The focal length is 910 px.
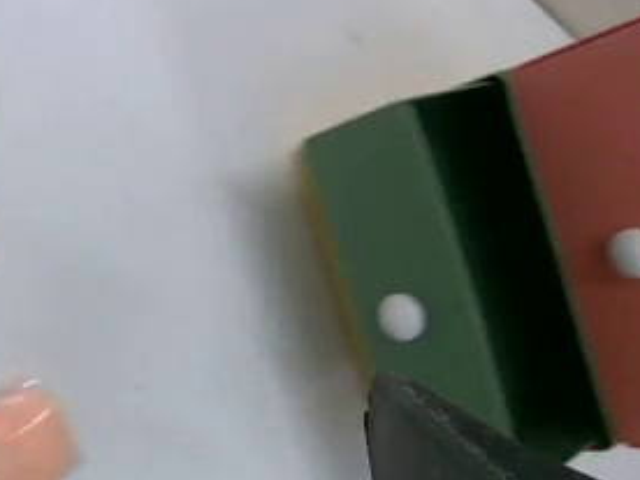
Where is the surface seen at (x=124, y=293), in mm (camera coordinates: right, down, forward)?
(-99, 27, 450)

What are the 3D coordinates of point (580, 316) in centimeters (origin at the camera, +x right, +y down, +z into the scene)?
(11.9, 3.6, 45.2)

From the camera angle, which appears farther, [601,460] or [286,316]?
[601,460]

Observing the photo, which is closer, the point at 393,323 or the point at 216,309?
the point at 393,323

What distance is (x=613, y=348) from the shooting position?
446mm

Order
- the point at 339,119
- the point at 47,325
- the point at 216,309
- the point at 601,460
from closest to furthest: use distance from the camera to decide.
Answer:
the point at 47,325
the point at 216,309
the point at 339,119
the point at 601,460

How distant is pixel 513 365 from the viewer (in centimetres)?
46.8

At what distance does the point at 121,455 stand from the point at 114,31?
22.0 centimetres

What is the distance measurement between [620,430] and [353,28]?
0.300 meters

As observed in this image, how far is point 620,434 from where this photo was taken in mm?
453

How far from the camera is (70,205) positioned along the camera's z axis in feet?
1.437

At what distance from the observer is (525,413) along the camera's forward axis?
1.513 ft

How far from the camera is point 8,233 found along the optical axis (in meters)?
0.411

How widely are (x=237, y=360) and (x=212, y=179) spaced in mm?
100

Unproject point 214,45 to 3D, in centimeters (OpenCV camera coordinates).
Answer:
(-6.1, -11.1, 52.3)

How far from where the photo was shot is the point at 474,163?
18.47 inches

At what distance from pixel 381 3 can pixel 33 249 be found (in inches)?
12.62

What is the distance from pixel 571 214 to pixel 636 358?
71 mm

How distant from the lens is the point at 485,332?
404 mm

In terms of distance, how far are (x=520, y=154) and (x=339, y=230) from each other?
0.101 m

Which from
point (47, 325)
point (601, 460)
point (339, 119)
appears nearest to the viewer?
point (47, 325)

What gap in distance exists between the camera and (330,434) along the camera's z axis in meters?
0.531
